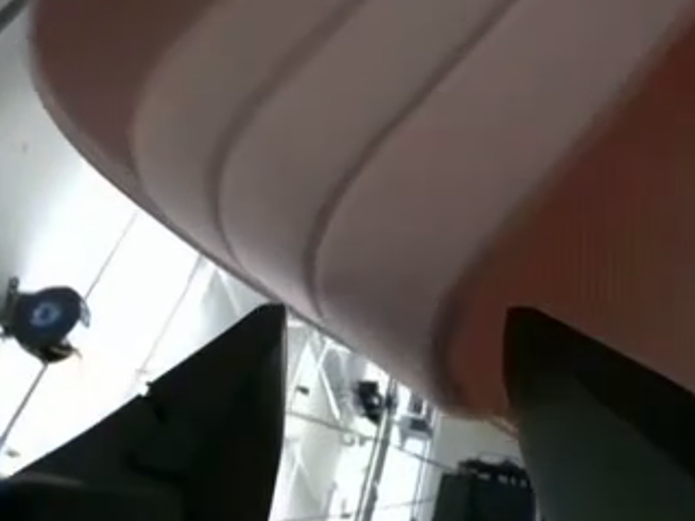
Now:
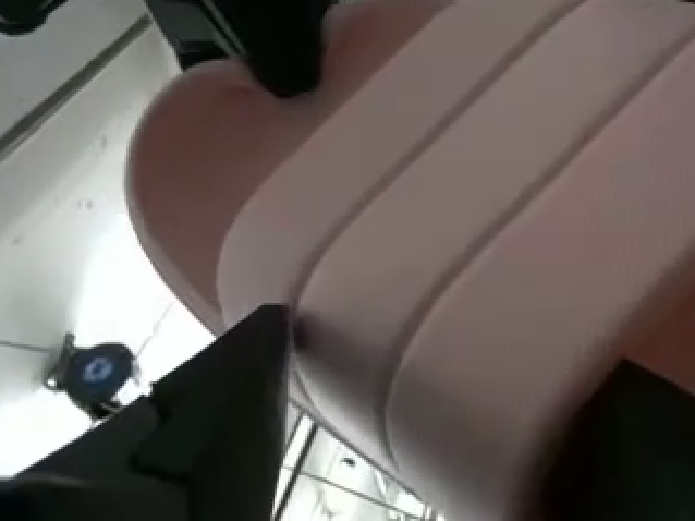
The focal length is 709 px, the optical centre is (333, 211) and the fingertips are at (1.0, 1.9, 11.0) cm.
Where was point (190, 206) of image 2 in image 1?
[101, 77]
